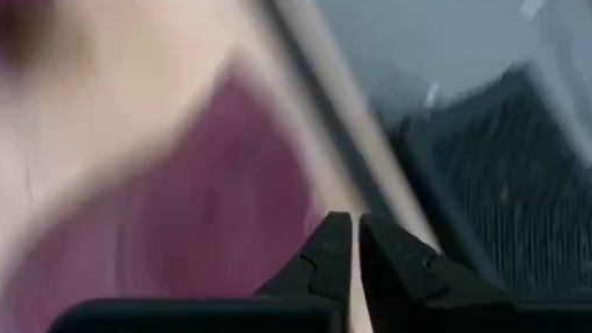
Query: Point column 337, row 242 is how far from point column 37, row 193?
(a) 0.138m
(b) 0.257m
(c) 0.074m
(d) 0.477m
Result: b
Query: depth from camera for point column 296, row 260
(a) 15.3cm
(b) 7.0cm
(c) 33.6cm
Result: b
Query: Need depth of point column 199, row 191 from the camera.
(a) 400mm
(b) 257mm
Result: b
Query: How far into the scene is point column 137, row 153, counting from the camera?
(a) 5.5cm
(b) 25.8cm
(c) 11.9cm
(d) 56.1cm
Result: b
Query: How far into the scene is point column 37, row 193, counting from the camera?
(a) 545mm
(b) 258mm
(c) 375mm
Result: b
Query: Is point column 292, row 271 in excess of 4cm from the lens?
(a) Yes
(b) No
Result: a
